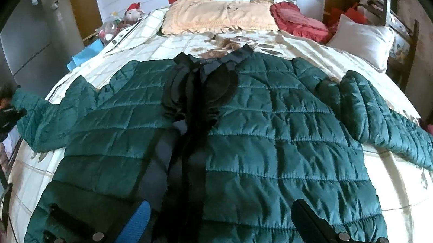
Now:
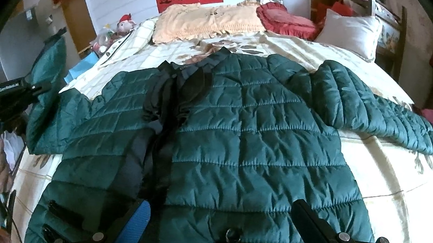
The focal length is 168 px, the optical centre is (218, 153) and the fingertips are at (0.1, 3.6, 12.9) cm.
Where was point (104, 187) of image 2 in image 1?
[120, 195]
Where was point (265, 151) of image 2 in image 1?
[303, 163]
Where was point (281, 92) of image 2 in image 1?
[311, 100]
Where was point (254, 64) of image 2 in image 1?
[280, 66]
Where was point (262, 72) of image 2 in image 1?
[290, 76]
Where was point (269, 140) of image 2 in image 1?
[305, 151]
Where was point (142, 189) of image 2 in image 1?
[167, 200]
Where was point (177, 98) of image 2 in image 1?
[204, 96]
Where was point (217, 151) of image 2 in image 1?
[256, 161]
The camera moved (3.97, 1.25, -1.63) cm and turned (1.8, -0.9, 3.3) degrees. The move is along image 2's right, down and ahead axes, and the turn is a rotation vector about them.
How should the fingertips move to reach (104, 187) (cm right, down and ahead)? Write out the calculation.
In image 1: (120, 195)
Lens distortion: too large to triangulate
Depth by eye ≈ 15.3 cm
Right of the camera ≈ -12.7 cm
Down from the camera ≈ 3.8 cm
From the fingertips = (right, down, depth) − fingertips = (-12.7, 3.8, 15.3) − (0.1, 3.6, 12.9) = (-12.8, 0.2, 2.4) cm
Between the fingers? no
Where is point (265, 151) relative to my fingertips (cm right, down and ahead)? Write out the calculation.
In image 1: (303, 163)
Lens distortion: too large to triangulate
Depth by eye ≈ 16.9 cm
Right of the camera ≈ 4.9 cm
Down from the camera ≈ -0.2 cm
From the fingertips = (right, down, depth) − fingertips = (4.9, -0.2, 16.9) − (0.1, 3.6, 12.9) = (4.8, -3.8, 4.0) cm
Between the fingers? no
